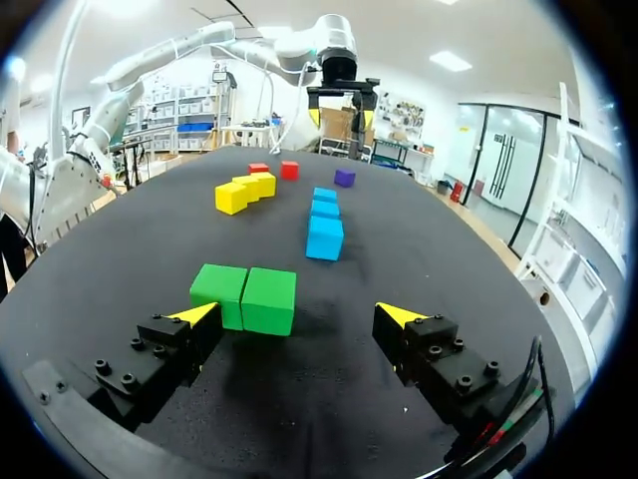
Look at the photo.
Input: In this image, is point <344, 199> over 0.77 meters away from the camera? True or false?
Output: false
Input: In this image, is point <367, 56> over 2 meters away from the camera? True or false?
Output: true
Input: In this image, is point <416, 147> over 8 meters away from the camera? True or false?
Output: false
